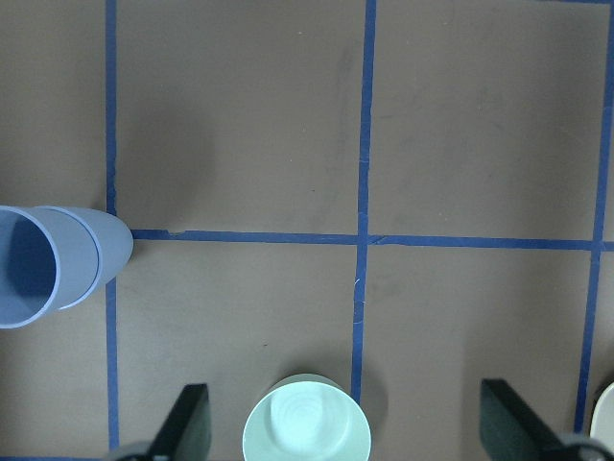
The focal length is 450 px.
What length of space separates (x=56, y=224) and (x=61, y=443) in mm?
266

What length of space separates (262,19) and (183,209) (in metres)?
0.190

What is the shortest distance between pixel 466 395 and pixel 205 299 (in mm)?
277

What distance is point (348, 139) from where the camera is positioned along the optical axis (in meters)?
0.419

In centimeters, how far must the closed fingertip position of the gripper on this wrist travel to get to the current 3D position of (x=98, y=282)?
24.1

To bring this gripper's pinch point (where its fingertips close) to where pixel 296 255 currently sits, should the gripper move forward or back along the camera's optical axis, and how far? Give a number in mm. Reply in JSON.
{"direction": "forward", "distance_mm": 268}

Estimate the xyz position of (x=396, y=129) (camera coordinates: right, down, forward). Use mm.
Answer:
(83, -97, 419)

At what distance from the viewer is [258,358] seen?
437mm

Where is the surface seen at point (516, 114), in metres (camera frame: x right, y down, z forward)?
(0.197, -0.111, 0.420)

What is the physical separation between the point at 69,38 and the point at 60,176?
0.125m

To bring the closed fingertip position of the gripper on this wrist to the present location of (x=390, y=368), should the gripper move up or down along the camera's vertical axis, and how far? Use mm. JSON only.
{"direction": "down", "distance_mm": 77}

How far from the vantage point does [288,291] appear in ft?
1.416

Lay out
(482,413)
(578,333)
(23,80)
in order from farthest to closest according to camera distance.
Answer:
(578,333), (23,80), (482,413)

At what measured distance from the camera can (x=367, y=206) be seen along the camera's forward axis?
42.6cm

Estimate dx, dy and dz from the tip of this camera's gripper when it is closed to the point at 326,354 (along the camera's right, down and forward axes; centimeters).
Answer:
(0.6, 6.3, 27.8)

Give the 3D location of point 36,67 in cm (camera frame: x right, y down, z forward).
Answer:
(-24.9, -15.1, 40.7)

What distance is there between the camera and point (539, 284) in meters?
0.437

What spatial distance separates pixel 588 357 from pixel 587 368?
11mm

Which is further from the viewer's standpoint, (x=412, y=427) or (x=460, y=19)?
(x=412, y=427)

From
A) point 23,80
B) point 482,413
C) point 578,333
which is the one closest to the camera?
point 482,413

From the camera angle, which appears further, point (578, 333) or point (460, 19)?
point (578, 333)

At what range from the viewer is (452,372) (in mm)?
443

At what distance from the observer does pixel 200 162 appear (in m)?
0.418

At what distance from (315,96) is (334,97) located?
0.059ft

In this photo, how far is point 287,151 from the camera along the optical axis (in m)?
0.419

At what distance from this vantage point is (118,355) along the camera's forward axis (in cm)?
43.3

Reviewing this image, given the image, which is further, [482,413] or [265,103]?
[265,103]
